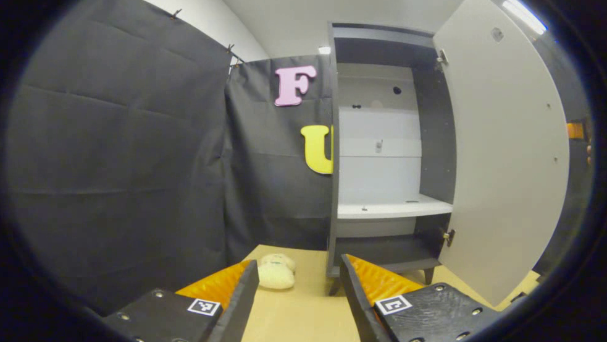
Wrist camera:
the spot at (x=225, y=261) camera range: 100.8 cm.
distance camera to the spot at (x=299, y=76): 112.1 cm.
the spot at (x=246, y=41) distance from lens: 183.1 cm.
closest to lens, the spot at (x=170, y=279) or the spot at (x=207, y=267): The spot at (x=170, y=279).
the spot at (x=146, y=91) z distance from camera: 55.7 cm.
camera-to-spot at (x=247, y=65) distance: 116.4 cm.
